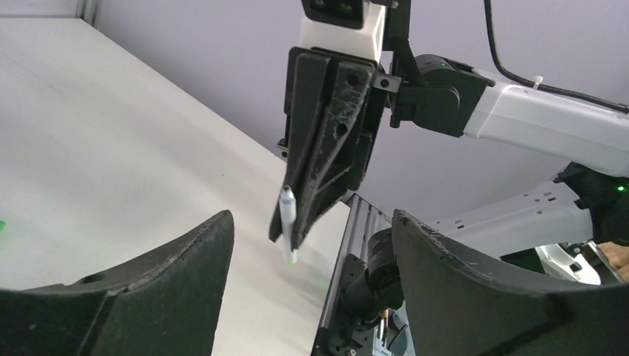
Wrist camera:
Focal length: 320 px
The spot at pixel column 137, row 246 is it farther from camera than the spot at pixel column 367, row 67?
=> yep
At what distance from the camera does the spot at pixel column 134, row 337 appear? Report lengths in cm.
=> 6.8 cm
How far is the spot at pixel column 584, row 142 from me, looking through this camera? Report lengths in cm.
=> 30.5 cm
